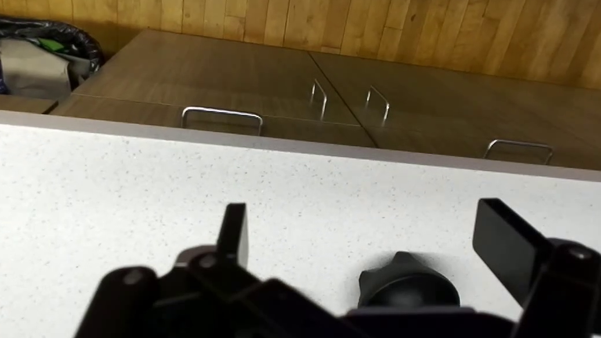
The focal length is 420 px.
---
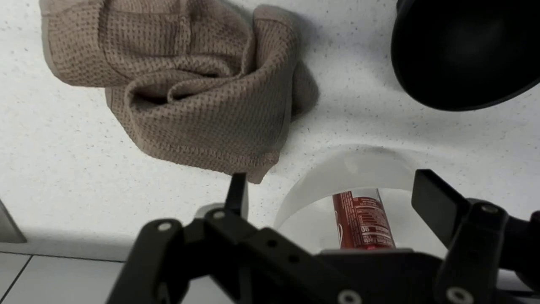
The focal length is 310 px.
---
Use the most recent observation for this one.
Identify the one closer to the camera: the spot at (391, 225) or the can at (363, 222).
The can at (363, 222), by the look of it.

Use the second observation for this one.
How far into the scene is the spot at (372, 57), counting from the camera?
Roughly 11.0 inches from the viewpoint.

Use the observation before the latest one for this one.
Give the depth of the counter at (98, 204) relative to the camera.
Approximately 17.7 inches.

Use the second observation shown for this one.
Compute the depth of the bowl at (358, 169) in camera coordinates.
The depth is 11.9 inches.

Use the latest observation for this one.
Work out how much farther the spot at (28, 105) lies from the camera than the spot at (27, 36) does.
1.9 inches.

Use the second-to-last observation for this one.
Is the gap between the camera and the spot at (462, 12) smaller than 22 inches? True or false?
False

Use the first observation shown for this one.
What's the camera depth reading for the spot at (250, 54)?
About 39.8 inches from the camera.

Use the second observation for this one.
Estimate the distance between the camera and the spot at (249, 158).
The depth is 11.8 inches.

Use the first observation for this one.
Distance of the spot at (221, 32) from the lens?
Around 45.5 inches.

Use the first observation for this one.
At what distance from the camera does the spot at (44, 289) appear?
The camera is 19.3 inches from the spot at (44, 289).

